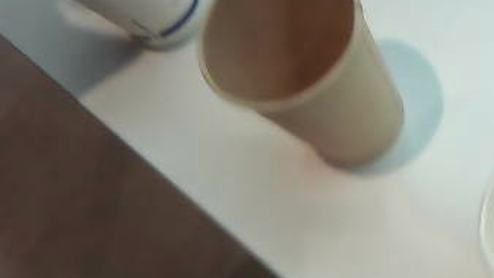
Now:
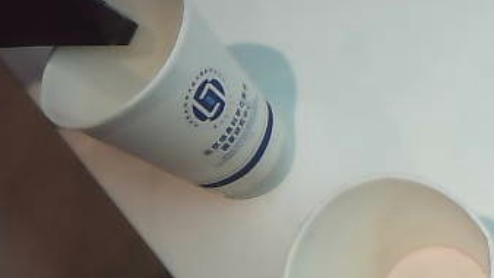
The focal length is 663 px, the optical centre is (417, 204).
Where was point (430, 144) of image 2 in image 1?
out of view
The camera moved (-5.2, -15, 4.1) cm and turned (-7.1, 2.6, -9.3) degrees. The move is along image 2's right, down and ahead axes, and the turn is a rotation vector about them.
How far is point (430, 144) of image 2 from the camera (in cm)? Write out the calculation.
Match in image 1: out of view, so can't triangulate
Depth by eye: about 33.3 cm
